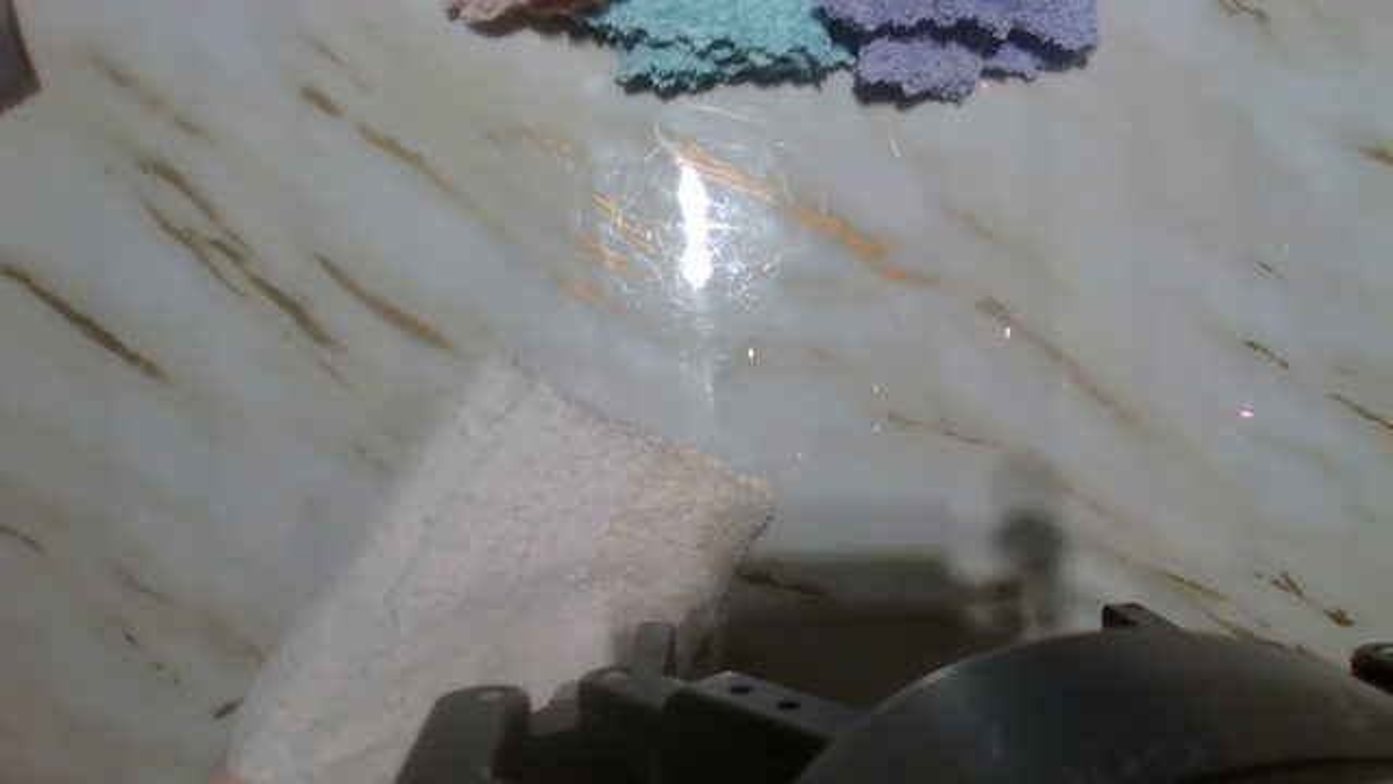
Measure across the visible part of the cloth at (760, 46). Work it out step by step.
True span: about 9.6 cm
Endpoints: (617, 46), (845, 46)
Apparent span = 845 - 617 = 228 px
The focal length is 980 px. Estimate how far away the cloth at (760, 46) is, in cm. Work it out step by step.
Depth = focal length * true span / apparent span = 980 * 9.6 / 228 = 41.3 cm
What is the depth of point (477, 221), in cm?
42.5
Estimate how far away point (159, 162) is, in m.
0.425
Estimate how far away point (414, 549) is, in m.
0.350
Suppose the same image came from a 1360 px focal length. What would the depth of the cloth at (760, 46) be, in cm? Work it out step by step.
Depth = focal length * true span / apparent span = 1360 * 9.6 / 228 = 57.3 cm
